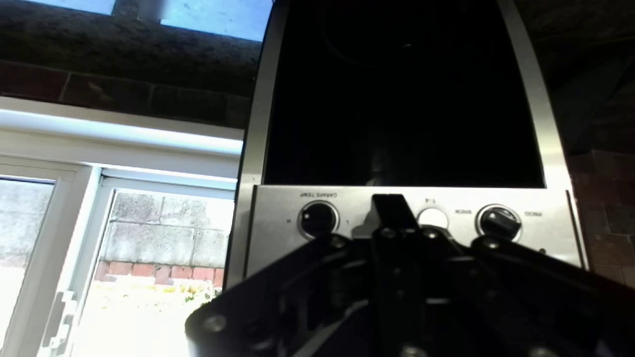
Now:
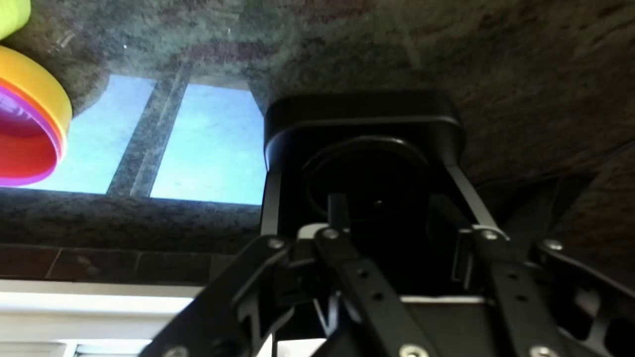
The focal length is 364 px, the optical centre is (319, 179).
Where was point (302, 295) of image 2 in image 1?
on the gripper
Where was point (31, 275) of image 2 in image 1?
[43, 97]
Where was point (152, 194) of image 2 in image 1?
[161, 20]
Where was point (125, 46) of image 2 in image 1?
out of view
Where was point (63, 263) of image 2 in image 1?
[74, 87]
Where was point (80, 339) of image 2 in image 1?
[102, 164]
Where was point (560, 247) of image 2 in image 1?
on the gripper
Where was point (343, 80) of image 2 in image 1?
out of view
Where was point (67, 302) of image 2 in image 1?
[85, 128]
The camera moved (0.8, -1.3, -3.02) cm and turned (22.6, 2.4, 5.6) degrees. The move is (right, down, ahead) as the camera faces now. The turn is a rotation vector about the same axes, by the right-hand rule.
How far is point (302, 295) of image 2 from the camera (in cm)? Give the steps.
In image 1: it moves with the camera, so can't triangulate
Depth ≈ 11.9 cm
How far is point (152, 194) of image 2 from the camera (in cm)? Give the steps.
In image 1: (161, 20)
Lens distortion: small
Without the rotation = (161, 20) rotated by (-22.6, -2.4, -5.6) degrees = (148, 187)
Disparity in y = 187 - 194 = -7 px, too small to triangulate
Depth ≈ 44.1 cm
